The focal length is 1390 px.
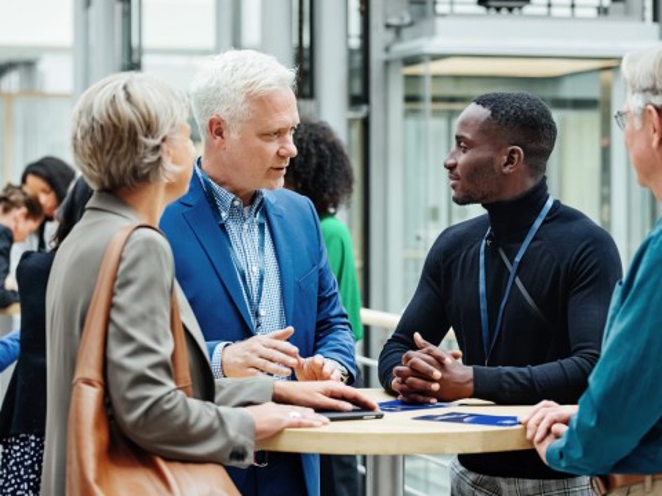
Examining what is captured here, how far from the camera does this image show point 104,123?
231cm

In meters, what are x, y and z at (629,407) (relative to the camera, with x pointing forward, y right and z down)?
(2.20, 0.47, 0.25)

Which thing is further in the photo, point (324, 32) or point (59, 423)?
point (324, 32)

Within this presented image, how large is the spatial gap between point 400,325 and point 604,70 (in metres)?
6.80

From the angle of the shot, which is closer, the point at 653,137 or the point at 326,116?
the point at 653,137

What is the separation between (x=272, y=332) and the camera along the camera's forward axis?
293 centimetres

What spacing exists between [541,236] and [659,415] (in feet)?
2.67

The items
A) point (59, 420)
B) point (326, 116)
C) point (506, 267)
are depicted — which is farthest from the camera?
point (326, 116)

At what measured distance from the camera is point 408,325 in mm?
3158

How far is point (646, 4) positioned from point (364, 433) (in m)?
8.03

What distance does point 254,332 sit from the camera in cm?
293

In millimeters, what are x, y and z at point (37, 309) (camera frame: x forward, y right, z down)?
(4390, -921, 193)

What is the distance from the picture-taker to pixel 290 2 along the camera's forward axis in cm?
920

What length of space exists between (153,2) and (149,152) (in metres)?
8.83

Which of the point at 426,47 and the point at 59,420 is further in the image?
the point at 426,47

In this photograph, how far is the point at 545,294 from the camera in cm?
289

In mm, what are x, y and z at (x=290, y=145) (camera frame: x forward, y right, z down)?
(2998, -88, -221)

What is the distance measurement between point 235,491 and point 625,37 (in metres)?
7.82

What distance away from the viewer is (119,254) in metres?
2.20

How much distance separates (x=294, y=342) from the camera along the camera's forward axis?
9.95 ft

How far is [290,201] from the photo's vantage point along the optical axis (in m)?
3.18

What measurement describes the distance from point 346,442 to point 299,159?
8.22 feet

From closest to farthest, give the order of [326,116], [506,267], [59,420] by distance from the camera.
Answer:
[59,420] < [506,267] < [326,116]
